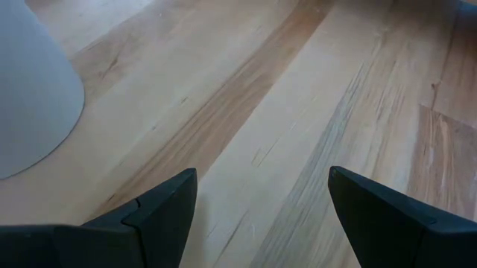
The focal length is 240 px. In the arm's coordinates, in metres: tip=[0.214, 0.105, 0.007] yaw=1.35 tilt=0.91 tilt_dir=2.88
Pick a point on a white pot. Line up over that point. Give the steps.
White pot: at (42, 92)
Where the gripper would land: (258, 190)
Offset right in the picture ~ -0.105 m
Offset up in the picture ~ 0.035 m
Picture right, in the arm's axes = (cos(yaw), sin(yaw)) = (cos(1.35), sin(1.35)) = (0.219, 0.976)
Picture up, in the arm's axes = (-sin(yaw), cos(yaw)) = (-0.976, 0.219)
Move = offset right * picture right + offset up * picture up = -0.105 * (0.219, 0.976) + 0.035 * (-0.976, 0.219) = (-0.057, -0.095) m
New position = tip + move = (0.214, 0.105) + (-0.057, -0.095) = (0.157, 0.010) m
Length of the move = sqrt((-0.057)**2 + (-0.095)**2) = 0.111 m
Already lined up (within 0.02 m)? 0.111 >= 0.02, so no
